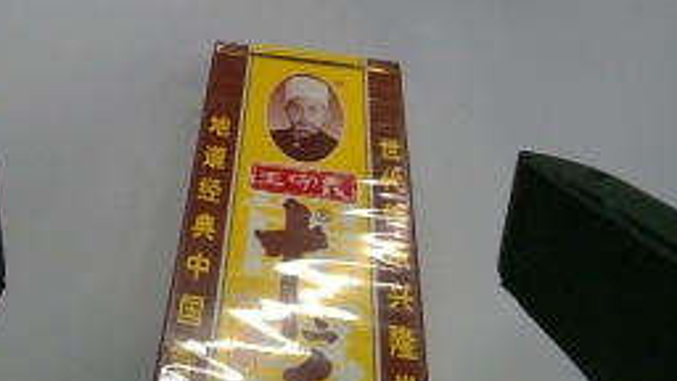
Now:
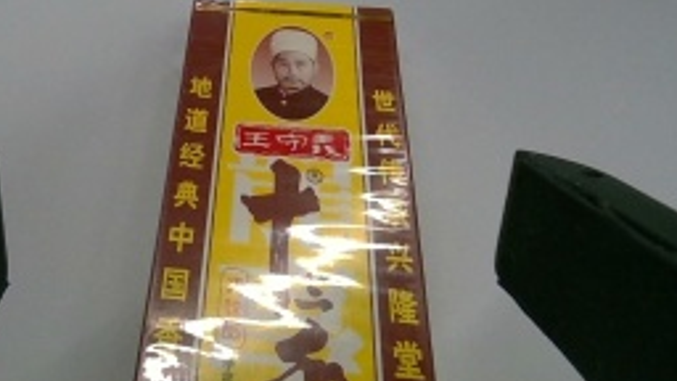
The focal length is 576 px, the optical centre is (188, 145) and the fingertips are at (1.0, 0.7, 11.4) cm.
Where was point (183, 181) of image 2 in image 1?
[201, 213]
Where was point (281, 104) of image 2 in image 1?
[294, 146]
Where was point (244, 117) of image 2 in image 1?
[260, 157]
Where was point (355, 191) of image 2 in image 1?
[361, 232]
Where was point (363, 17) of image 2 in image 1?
[372, 69]
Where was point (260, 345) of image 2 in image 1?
[269, 371]
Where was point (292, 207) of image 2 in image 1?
[302, 244]
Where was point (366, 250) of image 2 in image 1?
[369, 287]
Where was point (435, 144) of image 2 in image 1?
[435, 191]
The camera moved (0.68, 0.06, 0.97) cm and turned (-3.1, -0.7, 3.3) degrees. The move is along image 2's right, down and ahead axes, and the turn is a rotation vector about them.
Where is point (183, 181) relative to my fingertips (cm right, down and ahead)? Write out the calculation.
In image 1: (201, 213)
Lens distortion: small
Without the rotation = (201, 213) rotated by (3.1, 0.7, -3.3) degrees = (211, 181)
Disparity in x = 211 − 183 = 28 px
Pixels from centre = 211 − 188 = 23 px
Depth = (focal length × move right − pixels from centre × move ahead) ÷ disparity = (576 × 0.68 − 23 × 0.97) ÷ 28 = (391.68 − 22.31) ÷ 28 = 369.37 ÷ 28 = 13.2 cm
Right of the camera = (x − centre x) × depth ÷ focal length = (183 − 188) × 13.2 ÷ 576 = -0.1 cm
Down from the camera = (y − centre y) × depth ÷ focal length = (181 − 145) × 13.2 ÷ 576 = 0.8 cm
Offset = (right, down, depth) − fingertips = (-0.1, 0.8, 13.2) − (1.0, 0.7, 11.4) = (-1.1, 0.1, 1.8) cm
Between the fingers? no
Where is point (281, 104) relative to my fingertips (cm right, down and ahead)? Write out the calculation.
In image 1: (294, 146)
Lens distortion: small
Without the rotation = (294, 146) rotated by (3.1, 0.7, -3.3) degrees = (300, 108)
Disparity in x = 300 − 281 = 19 px
Pixels from centre = 300 − 188 = 112 px
Depth = (focal length × move right − pixels from centre × move ahead) ÷ disparity = (576 × 0.68 − 112 × 0.97) ÷ 19 = (391.68 − 108.64) ÷ 19 = 283.04 ÷ 19 = 14.9 cm
Right of the camera = (x − centre x) × depth ÷ focal length = (281 − 188) × 14.9 ÷ 576 = 2.4 cm
Down from the camera = (y − centre y) × depth ÷ focal length = (104 − 145) × 14.9 ÷ 576 = -1.1 cm
Offset = (right, down, depth) − fingertips = (2.4, -1.1, 14.9) − (1.0, 0.7, 11.4) = (1.4, -1.8, 3.5) cm
Between the fingers? no
